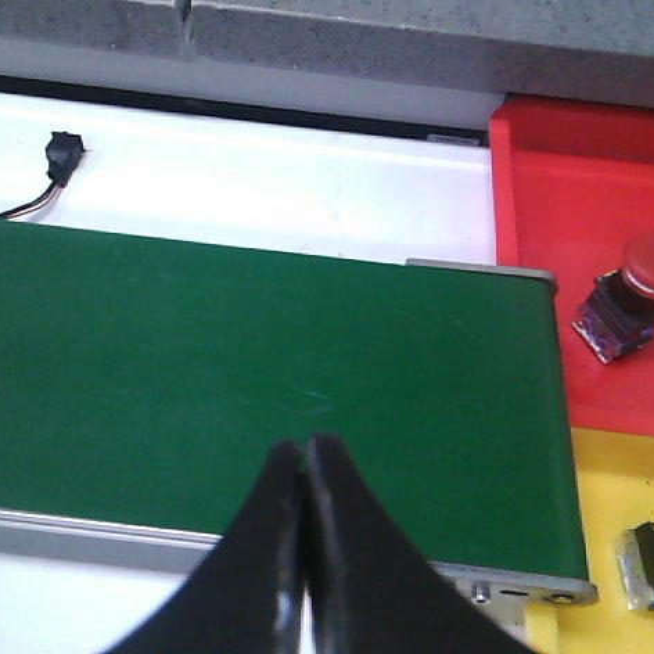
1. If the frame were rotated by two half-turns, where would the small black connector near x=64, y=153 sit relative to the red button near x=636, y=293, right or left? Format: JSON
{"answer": "left"}
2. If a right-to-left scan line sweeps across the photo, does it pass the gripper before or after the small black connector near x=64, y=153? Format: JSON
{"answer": "before"}
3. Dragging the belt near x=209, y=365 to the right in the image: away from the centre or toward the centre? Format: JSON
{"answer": "toward the centre"}
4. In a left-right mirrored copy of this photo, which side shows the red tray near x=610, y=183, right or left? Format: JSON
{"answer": "left"}
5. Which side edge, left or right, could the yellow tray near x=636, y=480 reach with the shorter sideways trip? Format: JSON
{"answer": "right"}
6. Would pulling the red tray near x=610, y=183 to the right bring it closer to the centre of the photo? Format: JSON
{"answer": "no"}
